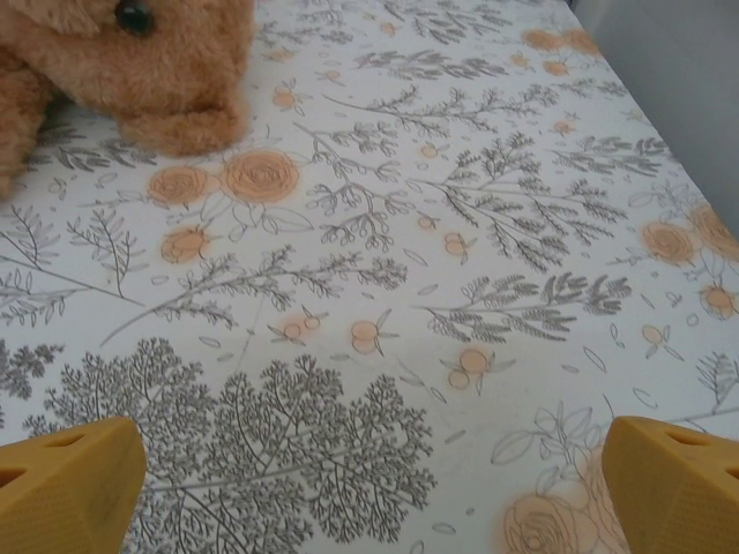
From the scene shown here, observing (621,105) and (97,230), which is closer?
(97,230)

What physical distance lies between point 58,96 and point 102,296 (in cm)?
14.0

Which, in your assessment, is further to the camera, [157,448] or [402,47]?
[402,47]

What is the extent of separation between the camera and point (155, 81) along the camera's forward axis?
0.706 ft

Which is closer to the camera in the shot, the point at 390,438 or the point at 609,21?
the point at 390,438

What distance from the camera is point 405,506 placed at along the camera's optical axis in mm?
159

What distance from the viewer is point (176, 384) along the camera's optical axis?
0.173 meters

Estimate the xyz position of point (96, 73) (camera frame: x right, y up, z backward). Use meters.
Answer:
(-0.126, 0.093, -0.207)

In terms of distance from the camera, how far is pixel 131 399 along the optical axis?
168 millimetres

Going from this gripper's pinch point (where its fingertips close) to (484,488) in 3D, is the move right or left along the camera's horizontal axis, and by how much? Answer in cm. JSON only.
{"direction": "right", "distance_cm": 4.1}

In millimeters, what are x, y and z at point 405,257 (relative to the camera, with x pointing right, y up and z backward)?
(17, 9, -219)

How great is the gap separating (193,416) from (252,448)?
1.00 inches

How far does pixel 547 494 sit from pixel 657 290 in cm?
12.3

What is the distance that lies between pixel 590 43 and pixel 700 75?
107 millimetres

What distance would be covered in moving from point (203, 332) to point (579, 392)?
158 millimetres

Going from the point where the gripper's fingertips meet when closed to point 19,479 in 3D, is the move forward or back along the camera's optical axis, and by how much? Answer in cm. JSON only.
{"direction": "back", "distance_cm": 2.5}

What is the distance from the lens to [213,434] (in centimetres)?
16.5

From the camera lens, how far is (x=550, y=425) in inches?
7.12

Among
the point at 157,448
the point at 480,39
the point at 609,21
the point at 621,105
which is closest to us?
the point at 157,448

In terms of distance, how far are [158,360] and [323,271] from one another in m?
0.078

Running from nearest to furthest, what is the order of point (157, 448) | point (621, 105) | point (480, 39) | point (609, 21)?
point (157, 448), point (621, 105), point (480, 39), point (609, 21)

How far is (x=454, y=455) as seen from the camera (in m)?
0.170

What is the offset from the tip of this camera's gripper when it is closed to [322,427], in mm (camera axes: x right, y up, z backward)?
(-19, -23, -77)

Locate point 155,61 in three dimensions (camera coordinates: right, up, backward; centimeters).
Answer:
(-10.0, 9.9, -20.9)

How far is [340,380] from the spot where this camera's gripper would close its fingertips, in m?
0.089

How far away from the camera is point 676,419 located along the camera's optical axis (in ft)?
0.617

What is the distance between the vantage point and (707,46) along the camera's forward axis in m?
0.378
